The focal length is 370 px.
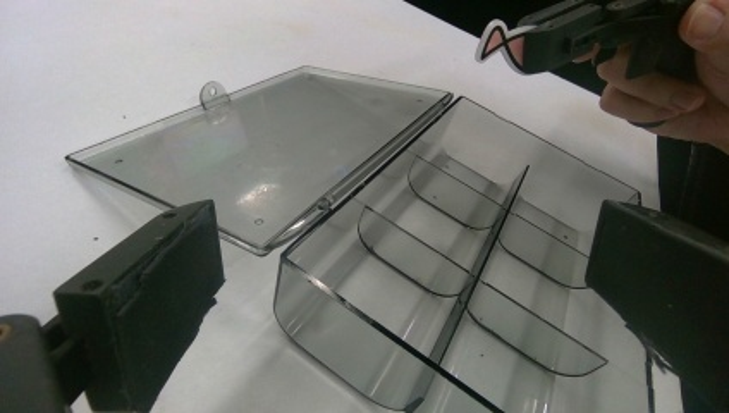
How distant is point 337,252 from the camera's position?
0.181m

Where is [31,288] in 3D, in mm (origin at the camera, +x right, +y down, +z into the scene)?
(-119, 29, 133)

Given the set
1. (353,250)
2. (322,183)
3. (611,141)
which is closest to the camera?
(353,250)

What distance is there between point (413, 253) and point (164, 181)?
130 millimetres

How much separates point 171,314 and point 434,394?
0.266 feet

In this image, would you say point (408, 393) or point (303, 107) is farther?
point (303, 107)

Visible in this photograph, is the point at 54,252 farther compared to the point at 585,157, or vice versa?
the point at 585,157

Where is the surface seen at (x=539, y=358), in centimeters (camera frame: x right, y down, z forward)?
(8.0, 6.9, 16.9)

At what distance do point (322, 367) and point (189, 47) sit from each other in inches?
10.16

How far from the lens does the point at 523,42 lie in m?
0.185

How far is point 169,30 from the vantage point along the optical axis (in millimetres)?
293

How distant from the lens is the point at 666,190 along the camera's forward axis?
338 mm

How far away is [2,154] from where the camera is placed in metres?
0.169

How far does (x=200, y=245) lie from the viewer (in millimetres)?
75

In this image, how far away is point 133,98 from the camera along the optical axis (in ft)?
0.728

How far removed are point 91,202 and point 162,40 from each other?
0.171m

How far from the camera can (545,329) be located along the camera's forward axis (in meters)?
0.182

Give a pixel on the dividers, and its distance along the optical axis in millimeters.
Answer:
(482, 258), 185 millimeters
